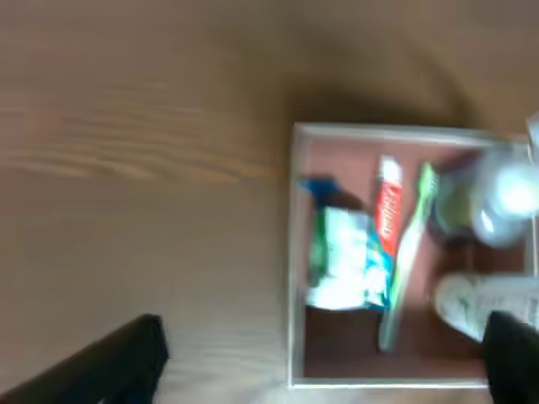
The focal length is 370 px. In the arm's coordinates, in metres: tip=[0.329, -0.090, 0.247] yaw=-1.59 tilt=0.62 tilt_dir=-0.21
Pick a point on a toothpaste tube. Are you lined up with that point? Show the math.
Toothpaste tube: pixel (383, 237)
Spot straight below the gripper: (276, 277)
Gap right in the picture ≈ 0.100 m
Gap up in the picture ≈ 0.039 m
Picture right, in the arm's axes = (cos(yaw), sin(yaw)) = (cos(-1.59), sin(-1.59)) = (-0.019, -1.000)
Picture up, in the arm's axes = (-sin(yaw), cos(yaw)) = (1.000, -0.019)
Move = gap right * picture right + gap up * picture up = 0.100 * (-0.019, -1.000) + 0.039 * (1.000, -0.019) = (0.037, -0.101) m
Target = tip + move = (0.329, -0.090) + (0.037, -0.101) = (0.366, -0.191) m
Distance to move = sqrt(0.037^2 + (-0.101)^2) = 0.108 m
Lined up (within 0.02 m)? 0.108 >= 0.02, so no
